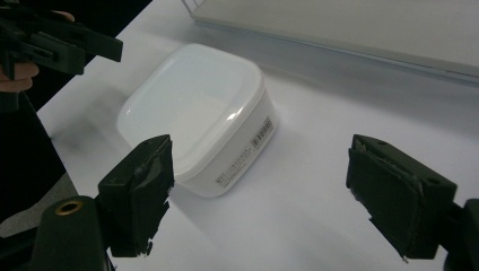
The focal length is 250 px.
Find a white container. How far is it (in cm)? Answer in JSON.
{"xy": [200, 102], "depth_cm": 19.4}
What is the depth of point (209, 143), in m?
0.17
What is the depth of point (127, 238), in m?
0.07
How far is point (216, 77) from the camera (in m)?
0.20
